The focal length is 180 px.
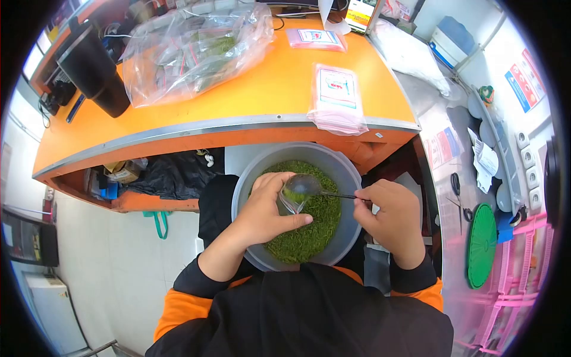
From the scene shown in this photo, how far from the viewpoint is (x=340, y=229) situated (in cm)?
40.1

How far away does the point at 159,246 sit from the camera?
1004 mm

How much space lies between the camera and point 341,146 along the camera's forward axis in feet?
1.178

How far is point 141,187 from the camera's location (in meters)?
0.921

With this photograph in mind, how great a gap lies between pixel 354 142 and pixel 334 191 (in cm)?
12.7

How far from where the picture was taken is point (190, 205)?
2.978 ft

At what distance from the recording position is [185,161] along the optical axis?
3.277ft

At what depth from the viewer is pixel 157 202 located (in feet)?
3.040

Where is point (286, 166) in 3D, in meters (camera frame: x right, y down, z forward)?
(0.016, -0.038, 0.450)

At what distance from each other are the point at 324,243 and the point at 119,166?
1091mm

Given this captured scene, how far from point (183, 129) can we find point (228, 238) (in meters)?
0.187

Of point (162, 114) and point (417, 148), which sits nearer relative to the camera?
point (162, 114)

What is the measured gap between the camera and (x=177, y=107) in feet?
0.848

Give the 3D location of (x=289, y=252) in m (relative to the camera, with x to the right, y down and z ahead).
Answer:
(0.020, 0.154, 0.375)

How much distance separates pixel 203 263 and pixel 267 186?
6.17 inches

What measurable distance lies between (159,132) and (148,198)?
0.913 metres

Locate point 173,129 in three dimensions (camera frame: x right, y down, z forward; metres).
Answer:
(-0.176, -0.087, 0.259)

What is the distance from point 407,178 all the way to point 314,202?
0.347 metres

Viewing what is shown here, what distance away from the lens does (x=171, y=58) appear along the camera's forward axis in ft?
0.728
